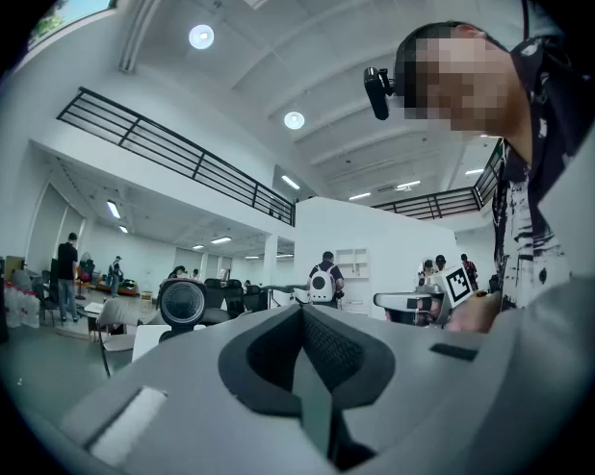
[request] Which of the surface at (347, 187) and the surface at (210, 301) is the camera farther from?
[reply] surface at (347, 187)
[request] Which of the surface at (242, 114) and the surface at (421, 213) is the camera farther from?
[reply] surface at (421, 213)
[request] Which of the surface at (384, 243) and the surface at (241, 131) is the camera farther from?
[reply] surface at (241, 131)
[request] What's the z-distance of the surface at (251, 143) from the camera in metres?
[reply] 3.73
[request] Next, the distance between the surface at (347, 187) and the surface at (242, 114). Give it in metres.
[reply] 4.79
